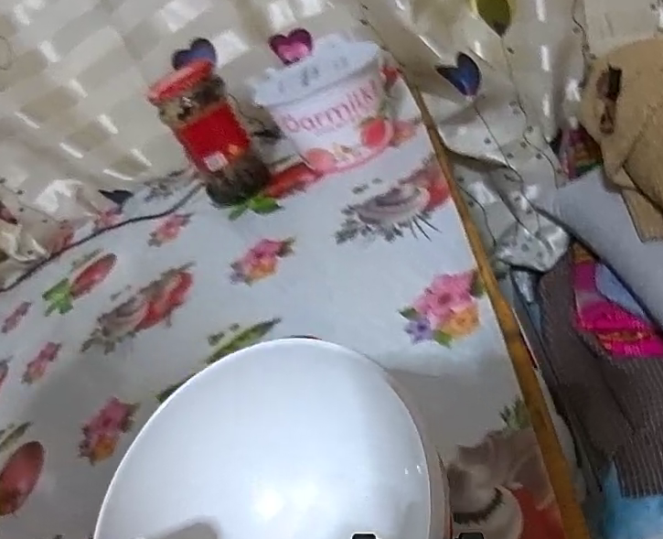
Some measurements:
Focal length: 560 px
- I'd like the distance from the camera to point (364, 72). In millimeters, please.
- 446 mm
- Looking at this photo, what's the depth of point (405, 500)? In millimeters, please.
- 142 mm
- What's the depth of point (621, 477) in this frame? In millimeters, please.
- 455 mm
- How far would I have to move to get from point (364, 72) to point (621, 477) in a straight line? In millimeters, please.
- 433 mm
